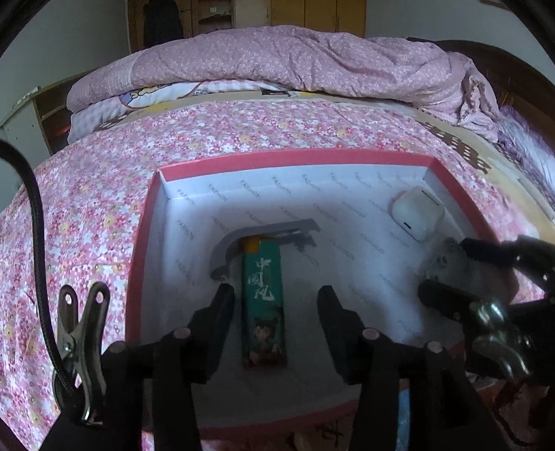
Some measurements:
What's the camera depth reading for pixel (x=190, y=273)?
That's 135 mm.
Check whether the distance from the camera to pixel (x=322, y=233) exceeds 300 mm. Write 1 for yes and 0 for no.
0
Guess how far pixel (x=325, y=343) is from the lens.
Pixel (x=325, y=343) sits about 115 mm away.
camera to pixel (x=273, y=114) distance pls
354 mm, roughly.
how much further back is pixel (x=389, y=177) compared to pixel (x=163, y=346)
Just about 144 mm.
